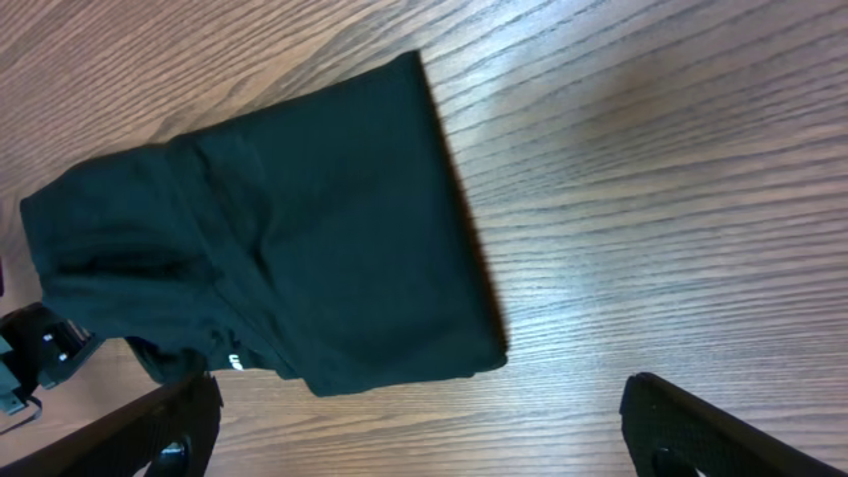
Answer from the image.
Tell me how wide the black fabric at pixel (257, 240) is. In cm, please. Somewhere near 21.1 cm.
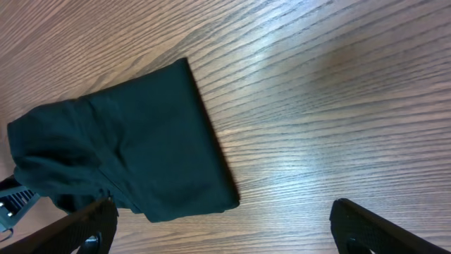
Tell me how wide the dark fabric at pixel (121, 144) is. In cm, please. Somewhere near 21.1 cm.
